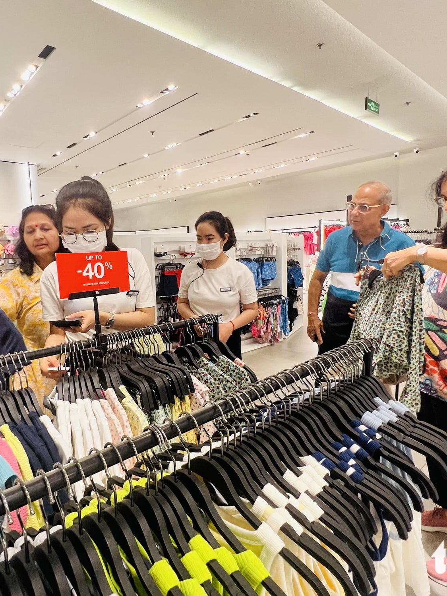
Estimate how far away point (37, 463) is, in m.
0.945
